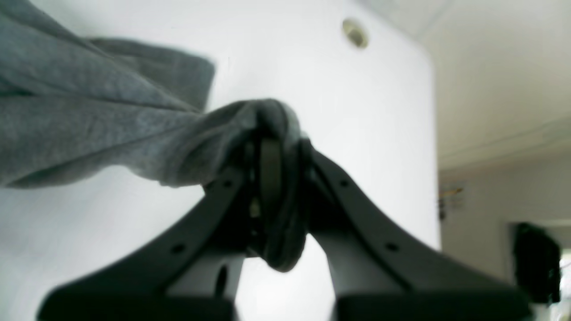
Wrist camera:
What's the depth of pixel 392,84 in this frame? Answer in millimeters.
Estimated at 468 mm.

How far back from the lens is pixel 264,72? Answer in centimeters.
Depth: 35 cm.

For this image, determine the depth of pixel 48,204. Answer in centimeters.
I'd say 22 cm.

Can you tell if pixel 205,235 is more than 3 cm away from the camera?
Yes.

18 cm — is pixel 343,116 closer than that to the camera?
No.

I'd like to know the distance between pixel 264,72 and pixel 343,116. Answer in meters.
Straight line: 0.14 m.

